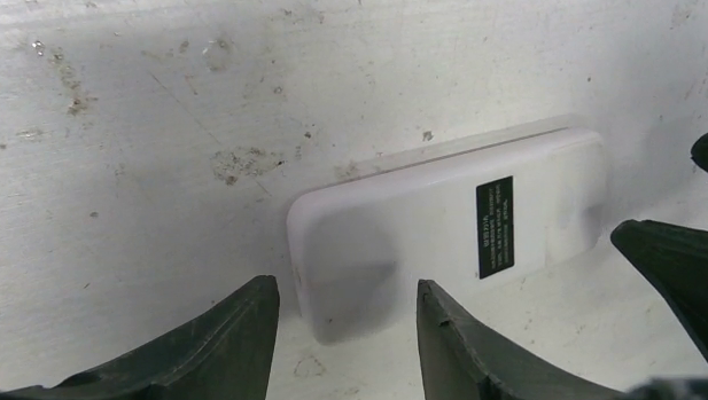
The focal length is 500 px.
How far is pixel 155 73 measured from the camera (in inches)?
5.40

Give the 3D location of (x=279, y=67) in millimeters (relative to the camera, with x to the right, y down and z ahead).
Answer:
(-22, -40, 151)

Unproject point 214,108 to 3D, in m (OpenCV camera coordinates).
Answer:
(-0.040, -0.026, 0.146)

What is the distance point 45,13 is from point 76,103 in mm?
22

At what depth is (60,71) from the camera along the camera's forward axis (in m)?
0.127

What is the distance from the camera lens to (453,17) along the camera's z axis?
0.567ft

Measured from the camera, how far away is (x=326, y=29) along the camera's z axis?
15.5 centimetres

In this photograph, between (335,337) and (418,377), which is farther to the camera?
(418,377)

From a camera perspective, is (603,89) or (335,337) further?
(603,89)

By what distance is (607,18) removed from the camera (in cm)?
20.4

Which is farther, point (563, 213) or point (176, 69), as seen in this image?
point (563, 213)

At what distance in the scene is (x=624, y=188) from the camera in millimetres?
236

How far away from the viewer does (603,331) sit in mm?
259

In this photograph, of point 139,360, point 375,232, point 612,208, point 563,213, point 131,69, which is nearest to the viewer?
point 139,360

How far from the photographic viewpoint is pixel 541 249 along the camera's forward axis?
0.195 meters

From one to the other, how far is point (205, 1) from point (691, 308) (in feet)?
0.613

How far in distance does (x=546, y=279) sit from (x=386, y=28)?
0.138 meters

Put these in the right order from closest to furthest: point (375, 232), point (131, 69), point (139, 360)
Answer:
point (139, 360)
point (131, 69)
point (375, 232)

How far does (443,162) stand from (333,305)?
62 millimetres

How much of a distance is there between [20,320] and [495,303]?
17.5cm

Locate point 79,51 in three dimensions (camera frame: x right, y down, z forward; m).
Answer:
(-0.069, -0.038, 0.128)

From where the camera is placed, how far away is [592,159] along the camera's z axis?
0.198 meters

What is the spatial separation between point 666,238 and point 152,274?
167mm
